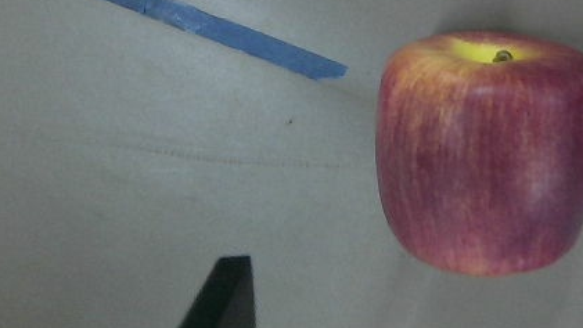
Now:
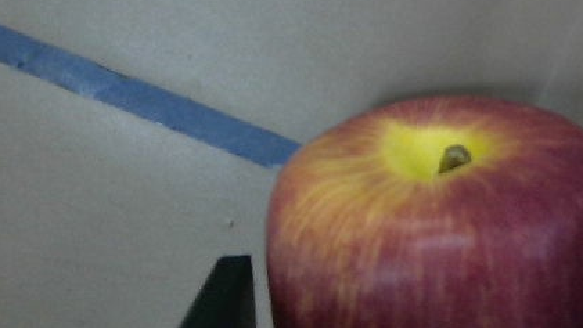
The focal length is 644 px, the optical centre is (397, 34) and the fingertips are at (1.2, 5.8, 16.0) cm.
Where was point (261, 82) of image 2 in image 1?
[312, 20]
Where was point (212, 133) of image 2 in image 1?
[277, 56]
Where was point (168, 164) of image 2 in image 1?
[247, 78]
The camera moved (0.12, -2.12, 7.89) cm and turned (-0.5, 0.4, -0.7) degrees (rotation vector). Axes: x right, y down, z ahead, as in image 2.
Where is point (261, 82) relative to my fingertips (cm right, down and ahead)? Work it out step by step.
In image 1: (312, 20)
Lens distortion: small
Corrected for the turn = (312, 20) rotated by (0.5, -0.4, 0.7) degrees = (308, 13)
Shift in y = 13 - 82 = -69 px
Pixels from centre = 13 - 34 = -21 px
Depth = (focal length * move down - pixels from centre * move ahead) / shift = (644 * (-2.12) - (-21) * 7.89) / (-69) = (-1365.28 - (-165.69)) / (-69) = -1199.59 / (-69) = 17.4 cm
Right of the camera = (x - centre x) * depth / focal length = (261 - 397) * 17.4 / 644 = -3.7 cm
Down from the camera = (y - centre y) * depth / focal length = (82 - 34) * 17.4 / 644 = 1.3 cm
From the fingertips = (right, down, depth) - fingertips = (-3.7, 1.3, 17.4) - (1.2, 5.8, 16.0) = (-4.9, -4.5, 1.4) cm
Is that point where the fingertips would close? no
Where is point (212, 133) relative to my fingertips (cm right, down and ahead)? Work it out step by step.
In image 1: (277, 56)
Lens distortion: small
Corrected for the turn = (277, 56) rotated by (0.5, -0.4, 0.7) degrees = (272, 49)
Shift in y = 49 - 133 = -84 px
Pixels from centre = 49 - 34 = 15 px
Depth = (focal length * move down - pixels from centre * move ahead) / shift = (644 * (-2.12) - 15 * 7.89) / (-84) = (-1365.28 - 118.35) / (-84) = -1483.63 / (-84) = 17.7 cm
Right of the camera = (x - centre x) * depth / focal length = (212 - 397) * 17.7 / 644 = -5.1 cm
Down from the camera = (y - centre y) * depth / focal length = (133 - 34) * 17.7 / 644 = 2.7 cm
From the fingertips = (right, down, depth) - fingertips = (-5.1, 2.7, 17.7) - (1.2, 5.8, 16.0) = (-6.3, -3.1, 1.7) cm
Is that point where the fingertips would close? no
